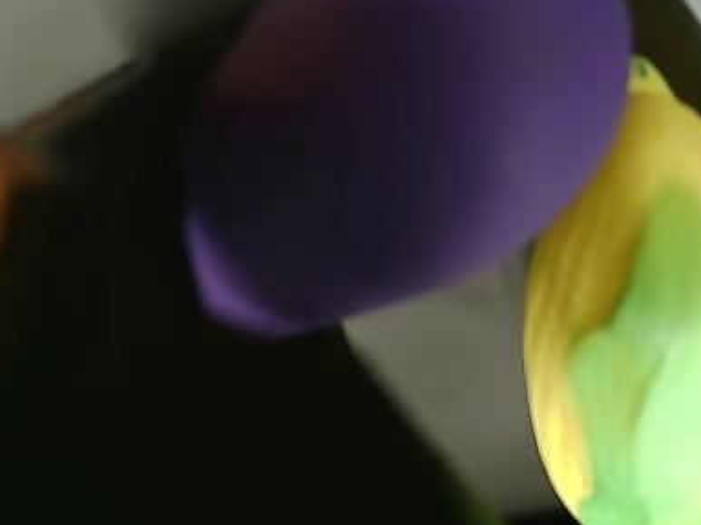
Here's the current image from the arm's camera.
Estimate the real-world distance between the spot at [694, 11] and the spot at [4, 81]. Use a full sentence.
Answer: The spot at [694, 11] and the spot at [4, 81] are 0.11 m apart.
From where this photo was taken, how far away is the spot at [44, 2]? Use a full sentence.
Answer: The range from the camera to the spot at [44, 2] is 0.11 m.
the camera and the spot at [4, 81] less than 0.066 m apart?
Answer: Nope.
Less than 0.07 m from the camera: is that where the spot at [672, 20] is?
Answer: Nope.
